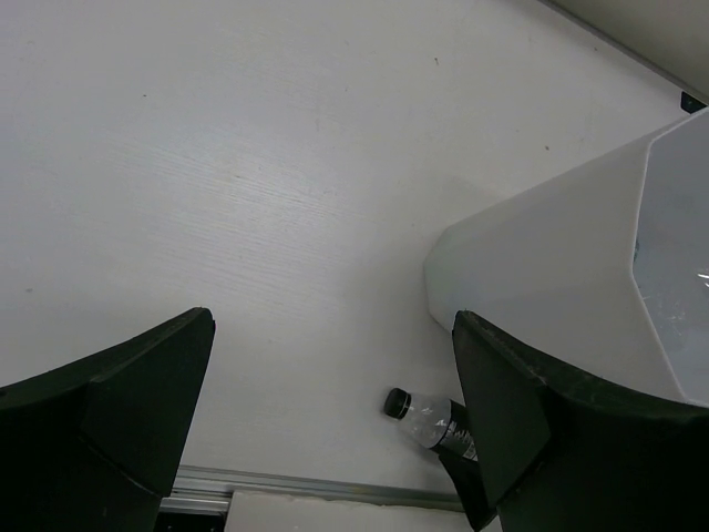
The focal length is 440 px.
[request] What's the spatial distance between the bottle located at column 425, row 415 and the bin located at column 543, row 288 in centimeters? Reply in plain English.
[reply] distance from the bottle located at column 425, row 415 to the bin located at column 543, row 288 is roughly 24.9 cm
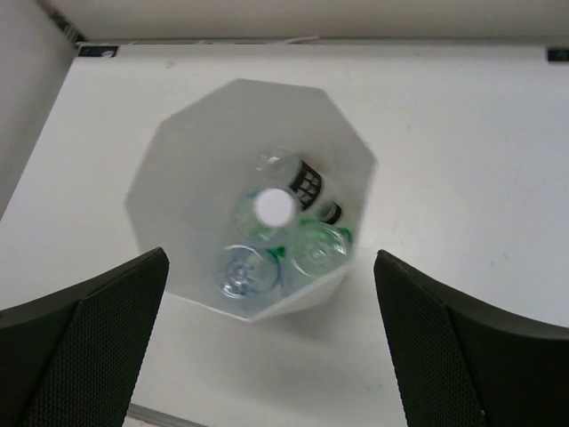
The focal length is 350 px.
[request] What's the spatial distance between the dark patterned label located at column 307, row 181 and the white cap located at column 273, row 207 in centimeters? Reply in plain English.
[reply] distance from the dark patterned label located at column 307, row 181 to the white cap located at column 273, row 207 is roughly 9.9 cm
